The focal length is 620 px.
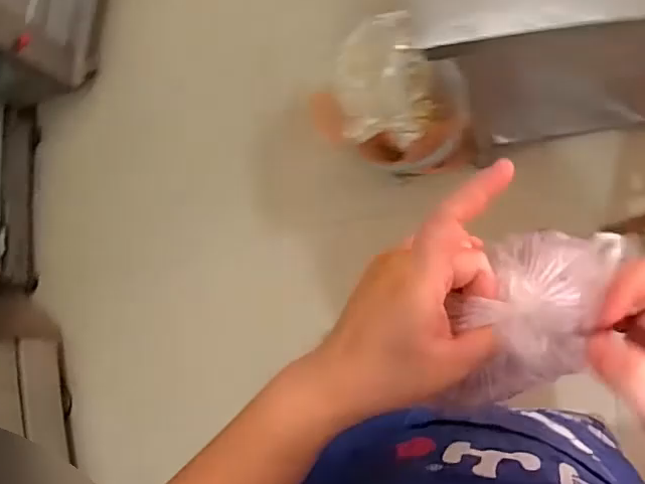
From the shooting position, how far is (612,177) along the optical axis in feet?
4.175

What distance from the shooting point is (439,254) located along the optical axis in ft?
0.995

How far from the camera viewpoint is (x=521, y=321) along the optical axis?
0.316m

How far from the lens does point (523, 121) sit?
1.194 meters

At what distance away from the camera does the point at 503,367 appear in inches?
14.50

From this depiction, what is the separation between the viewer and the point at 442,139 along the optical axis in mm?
1197

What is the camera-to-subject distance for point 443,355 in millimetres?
312

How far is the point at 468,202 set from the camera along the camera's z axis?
300 millimetres
